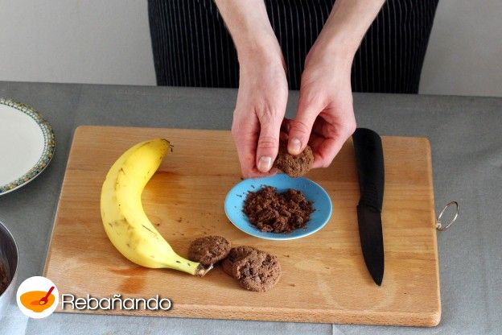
Input: Please work out how wide the chocolate cookie at pixel [257, 270] is.
Output: Around 0.05 m, I'd say.
Input: Give an estimate of the distance between the banana at pixel [133, 212] and the kitchen knife at pixel [370, 199].
Output: ~0.27 m
Input: How wide should I open the fingers to get around the kitchen knife?
Output: Just about 0.03 m.
Input: For my lab report, what is the width of the banana?
Output: It measures about 0.05 m.
Input: How far away from the viewer does the banana sit?
Output: It's about 1.31 m away.
Input: Depth reading at the chocolate cookie at pixel [257, 270]?
Output: The camera is 1.27 m from the chocolate cookie at pixel [257, 270].
